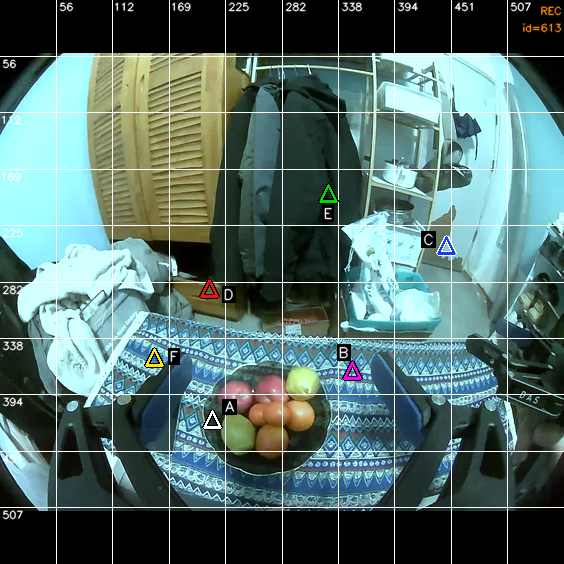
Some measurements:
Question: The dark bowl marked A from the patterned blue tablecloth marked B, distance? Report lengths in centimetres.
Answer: 32.5 centimeters

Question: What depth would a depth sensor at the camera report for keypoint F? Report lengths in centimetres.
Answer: 47.4 centimeters

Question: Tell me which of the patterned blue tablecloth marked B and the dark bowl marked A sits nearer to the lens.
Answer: the dark bowl

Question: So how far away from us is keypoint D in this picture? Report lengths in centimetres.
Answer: 95.1 centimeters

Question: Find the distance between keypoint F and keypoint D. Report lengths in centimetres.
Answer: 51.1 centimeters

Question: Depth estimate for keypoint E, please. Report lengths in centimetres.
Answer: 59.8 centimeters

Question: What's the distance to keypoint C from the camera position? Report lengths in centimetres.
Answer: 145.7 centimeters

